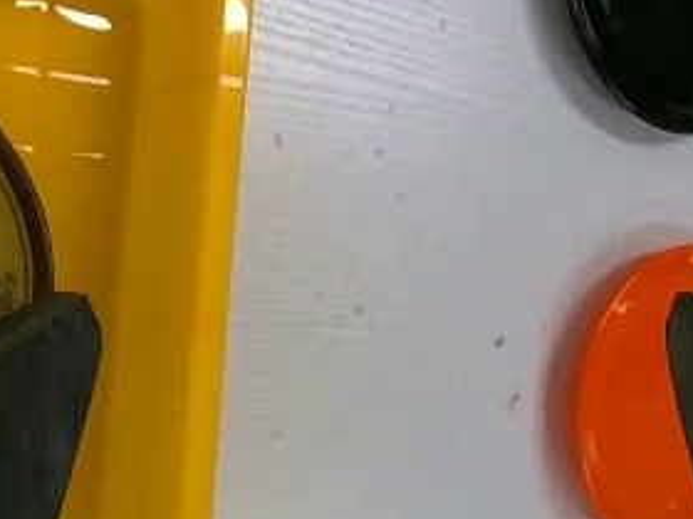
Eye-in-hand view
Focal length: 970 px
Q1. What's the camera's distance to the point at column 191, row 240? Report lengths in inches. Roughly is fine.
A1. Looks like 12 in.

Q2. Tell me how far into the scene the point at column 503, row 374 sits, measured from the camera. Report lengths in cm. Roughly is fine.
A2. The point at column 503, row 374 sits about 42 cm away.

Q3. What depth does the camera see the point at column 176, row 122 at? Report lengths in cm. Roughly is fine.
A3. That's 31 cm.

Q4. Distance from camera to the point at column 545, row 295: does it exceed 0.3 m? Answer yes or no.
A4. yes

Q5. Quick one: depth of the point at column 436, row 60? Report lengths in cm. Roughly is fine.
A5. The camera is 39 cm from the point at column 436, row 60.

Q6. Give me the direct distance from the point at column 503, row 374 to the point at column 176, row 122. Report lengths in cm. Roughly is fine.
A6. It comes to 19 cm.

